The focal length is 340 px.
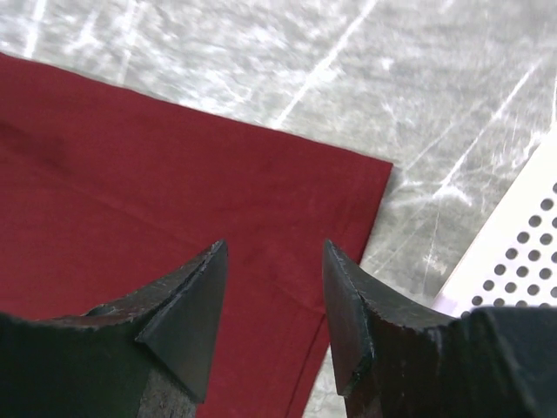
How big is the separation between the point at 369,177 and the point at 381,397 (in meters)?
0.17

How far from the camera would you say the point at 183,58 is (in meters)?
0.27

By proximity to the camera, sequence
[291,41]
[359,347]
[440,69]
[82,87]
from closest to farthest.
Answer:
1. [359,347]
2. [440,69]
3. [291,41]
4. [82,87]

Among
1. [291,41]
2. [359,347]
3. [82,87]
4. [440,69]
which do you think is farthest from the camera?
[82,87]

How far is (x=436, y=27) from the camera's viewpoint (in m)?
0.23

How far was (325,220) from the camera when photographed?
23.5 cm

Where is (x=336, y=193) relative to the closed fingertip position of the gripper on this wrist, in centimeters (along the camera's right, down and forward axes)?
(4.0, -2.8, 8.3)

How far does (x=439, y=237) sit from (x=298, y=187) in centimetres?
10.0

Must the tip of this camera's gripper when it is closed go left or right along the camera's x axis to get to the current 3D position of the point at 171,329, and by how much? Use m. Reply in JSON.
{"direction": "left", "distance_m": 0.021}

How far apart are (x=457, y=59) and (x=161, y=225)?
24.3 centimetres

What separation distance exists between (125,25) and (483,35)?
0.28 m

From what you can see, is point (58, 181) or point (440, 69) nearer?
point (440, 69)

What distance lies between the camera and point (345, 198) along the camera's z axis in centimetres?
23.1

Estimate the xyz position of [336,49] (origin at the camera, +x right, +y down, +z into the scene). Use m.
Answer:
(0.036, -0.113, 0.244)

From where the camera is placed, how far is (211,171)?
261 mm

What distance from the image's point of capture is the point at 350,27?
241 mm

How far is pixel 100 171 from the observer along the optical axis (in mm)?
286

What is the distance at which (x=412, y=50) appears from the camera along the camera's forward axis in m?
0.23

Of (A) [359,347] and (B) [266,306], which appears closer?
(A) [359,347]

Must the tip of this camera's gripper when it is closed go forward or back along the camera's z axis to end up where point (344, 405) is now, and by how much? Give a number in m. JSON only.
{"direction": "back", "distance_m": 0.056}

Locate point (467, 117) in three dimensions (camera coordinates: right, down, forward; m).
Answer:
(0.119, -0.058, 0.221)

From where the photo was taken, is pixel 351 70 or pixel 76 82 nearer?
pixel 351 70

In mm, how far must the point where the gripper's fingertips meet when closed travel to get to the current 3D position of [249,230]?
105

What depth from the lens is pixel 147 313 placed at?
73 millimetres

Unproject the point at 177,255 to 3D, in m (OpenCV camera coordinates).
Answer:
(-0.086, 0.038, 0.270)

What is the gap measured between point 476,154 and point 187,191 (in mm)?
206

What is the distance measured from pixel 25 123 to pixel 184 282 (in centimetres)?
30.7
